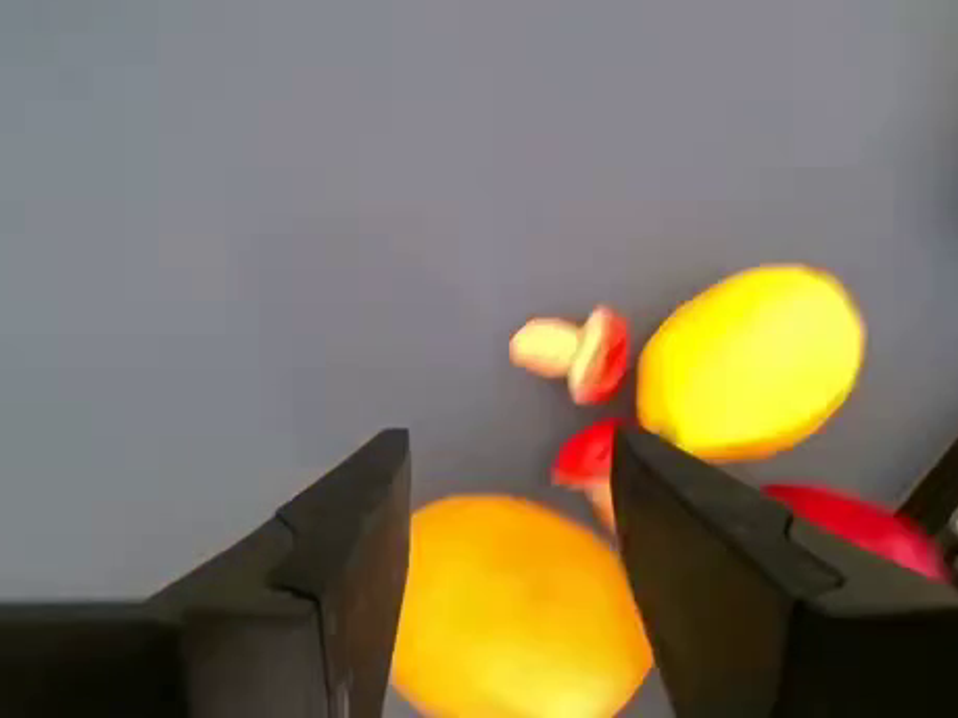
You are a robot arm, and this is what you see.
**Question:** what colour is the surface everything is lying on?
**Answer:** plain grey

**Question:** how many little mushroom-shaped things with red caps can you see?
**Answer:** there are two of them.

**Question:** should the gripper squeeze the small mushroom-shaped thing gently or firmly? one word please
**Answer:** gently

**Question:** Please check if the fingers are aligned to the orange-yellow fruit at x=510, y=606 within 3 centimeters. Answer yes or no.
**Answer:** no

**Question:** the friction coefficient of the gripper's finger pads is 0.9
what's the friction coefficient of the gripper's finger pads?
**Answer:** the finger pads have a friction coefficient of 0.9.

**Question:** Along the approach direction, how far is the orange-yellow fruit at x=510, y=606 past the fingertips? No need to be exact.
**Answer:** 4 centimeters

